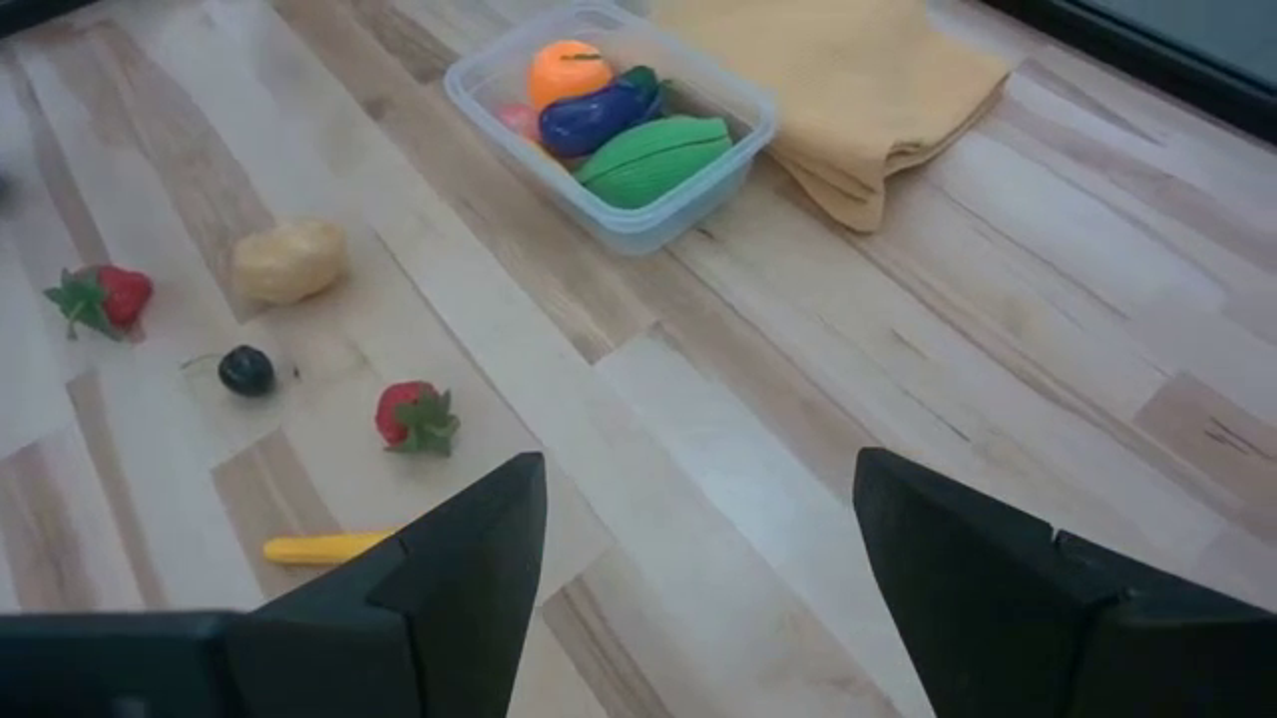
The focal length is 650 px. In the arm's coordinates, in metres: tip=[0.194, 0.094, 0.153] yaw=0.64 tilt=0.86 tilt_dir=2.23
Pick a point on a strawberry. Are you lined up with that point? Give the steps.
Strawberry: pixel (414, 419)
Where the gripper would land if lowered straight down: (677, 620)
Offset right in the picture ≈ -0.117 m
Offset up in the picture ≈ 0.082 m
Picture right, in the arm's axes = (cos(yaw), sin(yaw)) = (cos(0.64), sin(0.64)) = (0.802, 0.597)
Picture up, in the arm's axes = (-sin(yaw), cos(yaw)) = (-0.597, 0.802)
Move = offset right × picture right + offset up × picture up = -0.117 × (0.802, 0.597) + 0.082 × (-0.597, 0.802) = (-0.143, -0.004) m
New position = tip + move = (0.194, 0.094) + (-0.143, -0.004) = (0.051, 0.090) m
Length of the move = √((-0.143)² + (-0.004)²) = 0.143 m
Lined up (within 0.02 m)? 0.143 ≥ 0.02, so no
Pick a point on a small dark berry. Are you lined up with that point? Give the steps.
Small dark berry: pixel (246, 371)
Where the gripper would land if lowered straight down: (677, 620)
Offset right in the picture ≈ -0.210 m
Offset up in the picture ≈ 0.114 m
Picture right, in the arm's axes = (cos(yaw), sin(yaw)) = (cos(0.64), sin(0.64)) = (0.802, 0.597)
Picture up, in the arm's axes = (-sin(yaw), cos(yaw)) = (-0.597, 0.802)
Move = offset right × picture right + offset up × picture up = -0.210 × (0.802, 0.597) + 0.114 × (-0.597, 0.802) = (-0.236, -0.034) m
New position = tip + move = (0.194, 0.094) + (-0.236, -0.034) = (-0.042, 0.060) m
Length of the move = √((-0.236)² + (-0.034)²) = 0.238 m
Lined up (within 0.02 m)? 0.238 ≥ 0.02, so no
